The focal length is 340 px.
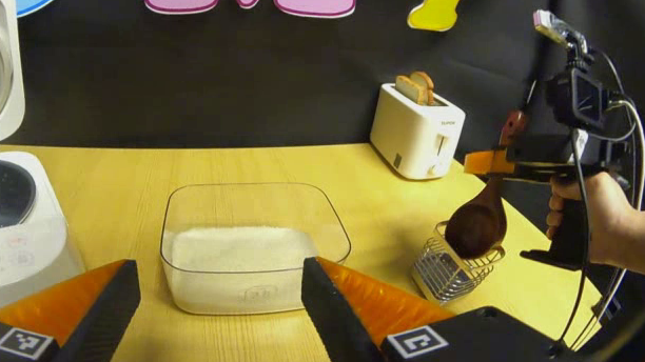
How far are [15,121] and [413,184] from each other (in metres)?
0.718

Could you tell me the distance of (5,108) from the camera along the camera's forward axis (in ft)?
0.935

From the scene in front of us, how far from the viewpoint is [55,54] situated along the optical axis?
391 millimetres

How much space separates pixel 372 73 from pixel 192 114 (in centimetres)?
37.4

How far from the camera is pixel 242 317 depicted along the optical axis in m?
0.383

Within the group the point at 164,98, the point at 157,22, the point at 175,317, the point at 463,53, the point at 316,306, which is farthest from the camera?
the point at 463,53

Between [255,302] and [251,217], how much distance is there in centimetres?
17.1

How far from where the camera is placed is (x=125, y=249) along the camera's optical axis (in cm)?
43.5

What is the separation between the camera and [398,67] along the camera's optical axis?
666mm

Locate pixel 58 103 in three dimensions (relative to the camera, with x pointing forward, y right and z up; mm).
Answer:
(466, -480, 147)

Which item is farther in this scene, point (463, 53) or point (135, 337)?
point (463, 53)

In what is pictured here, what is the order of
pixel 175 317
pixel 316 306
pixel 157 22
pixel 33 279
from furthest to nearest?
pixel 157 22, pixel 175 317, pixel 33 279, pixel 316 306

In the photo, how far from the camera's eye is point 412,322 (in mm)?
102

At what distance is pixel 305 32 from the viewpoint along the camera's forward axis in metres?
0.532

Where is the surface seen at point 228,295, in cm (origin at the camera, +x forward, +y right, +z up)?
(33.9, -9.1, -14.4)

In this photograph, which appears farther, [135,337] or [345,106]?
[345,106]

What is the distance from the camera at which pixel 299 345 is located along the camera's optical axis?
36.4 centimetres

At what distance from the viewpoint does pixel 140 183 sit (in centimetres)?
57.0

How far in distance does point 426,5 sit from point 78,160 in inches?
32.03

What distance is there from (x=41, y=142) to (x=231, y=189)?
0.460 meters

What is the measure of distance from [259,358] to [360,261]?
228 mm

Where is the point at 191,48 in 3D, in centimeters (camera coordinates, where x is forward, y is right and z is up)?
(48.7, -21.1, 24.8)

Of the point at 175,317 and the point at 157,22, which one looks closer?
the point at 175,317
